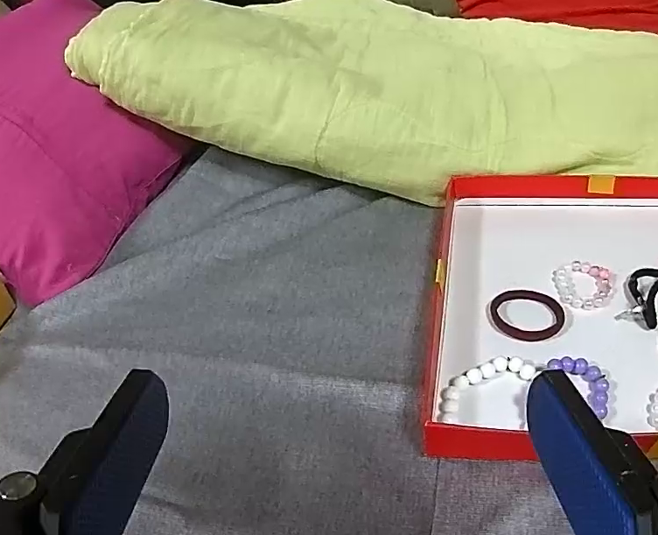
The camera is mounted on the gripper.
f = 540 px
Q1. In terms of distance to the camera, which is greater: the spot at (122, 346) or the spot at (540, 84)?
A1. spot at (540, 84)

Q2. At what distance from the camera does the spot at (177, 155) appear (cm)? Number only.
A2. 56.0

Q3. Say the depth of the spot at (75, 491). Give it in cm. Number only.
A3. 7.3

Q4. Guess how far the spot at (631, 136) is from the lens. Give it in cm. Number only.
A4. 43.4

